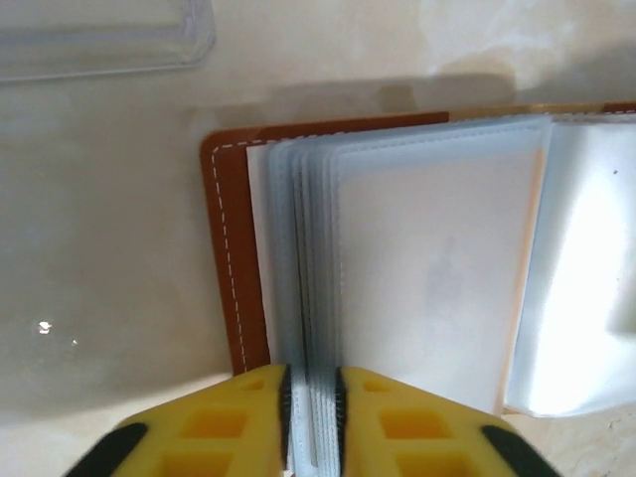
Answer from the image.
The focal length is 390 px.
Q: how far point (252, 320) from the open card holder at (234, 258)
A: 0.6in
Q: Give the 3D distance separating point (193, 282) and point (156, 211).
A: 0.7in
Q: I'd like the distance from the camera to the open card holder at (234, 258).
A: 3.3in
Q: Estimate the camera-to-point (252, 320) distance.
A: 3.6in
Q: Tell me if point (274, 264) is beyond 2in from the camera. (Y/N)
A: Y
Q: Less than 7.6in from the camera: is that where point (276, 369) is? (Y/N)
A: Y
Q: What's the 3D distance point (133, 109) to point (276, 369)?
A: 2.4in
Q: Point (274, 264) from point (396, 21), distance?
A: 2.3in
